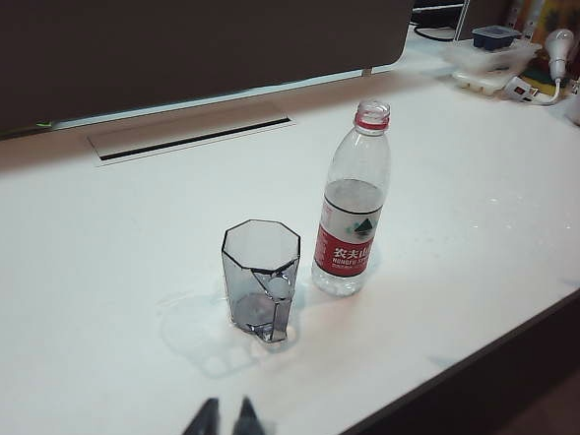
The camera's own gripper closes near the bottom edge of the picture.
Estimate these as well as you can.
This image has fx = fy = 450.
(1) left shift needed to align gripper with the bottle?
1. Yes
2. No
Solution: 2.
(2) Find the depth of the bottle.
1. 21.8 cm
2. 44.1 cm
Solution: 2.
